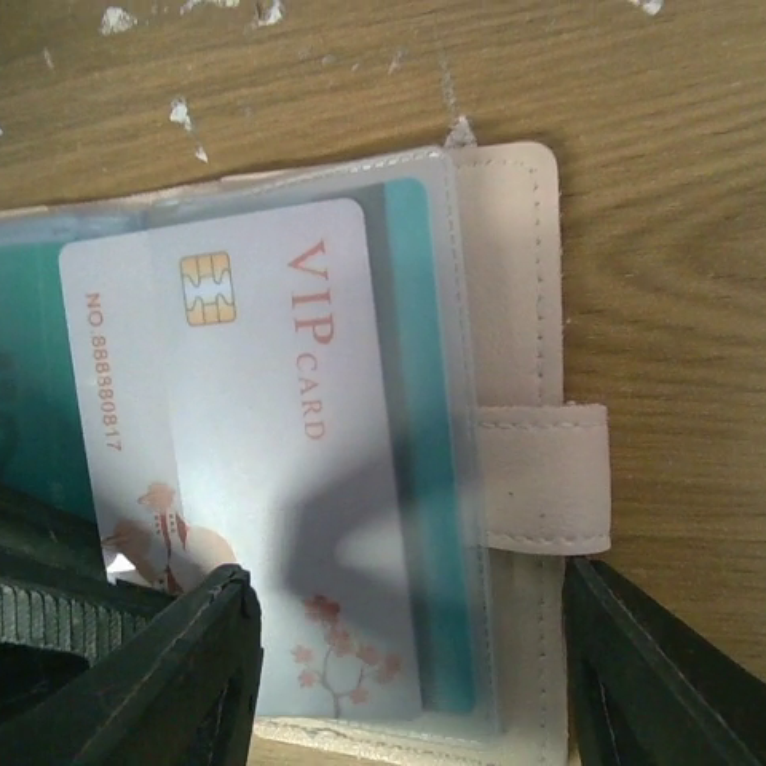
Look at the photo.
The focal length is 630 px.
In the real world, the longest dimension of the white VIP card is about 8.3 centimeters.
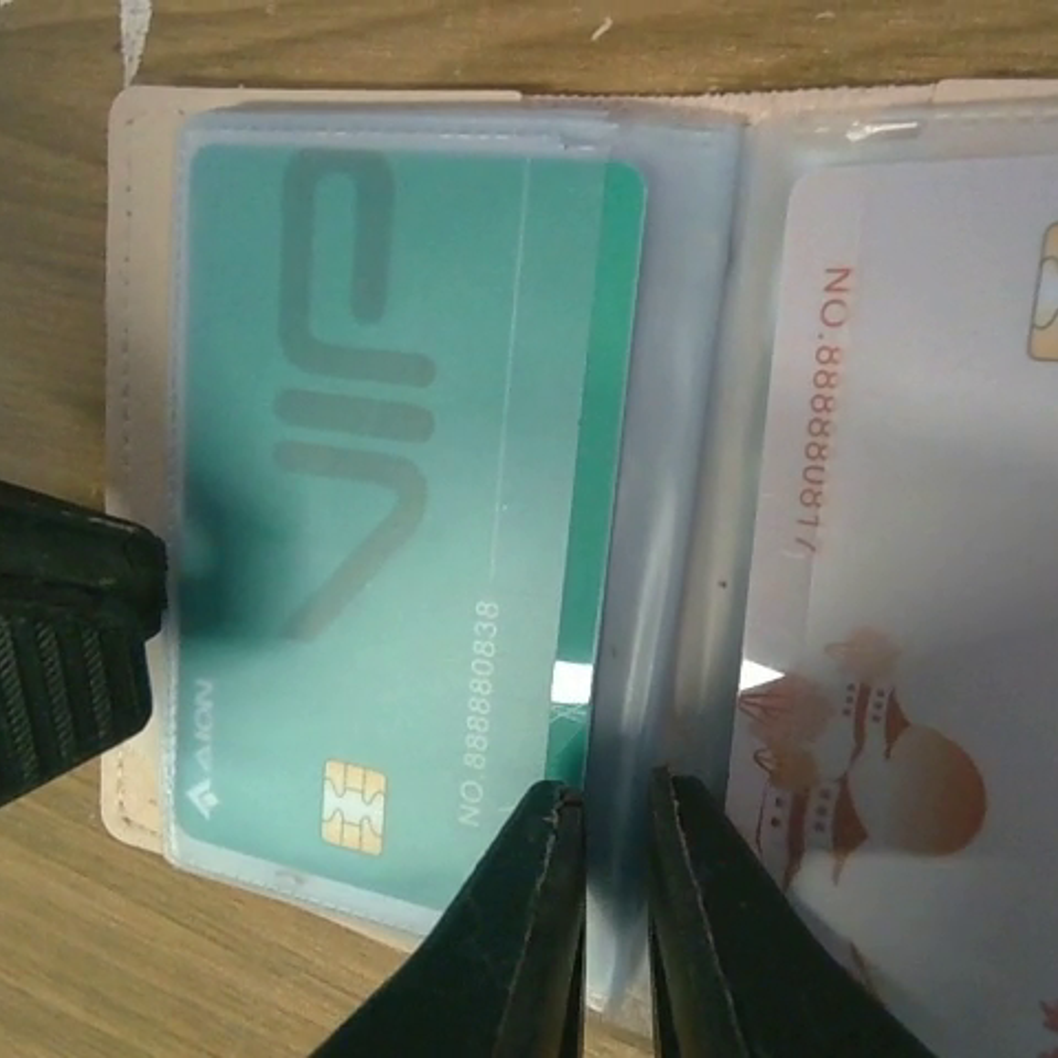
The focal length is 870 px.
In the real world, the longest dimension of the teal credit card near [404, 320] is about 8.8 centimeters.
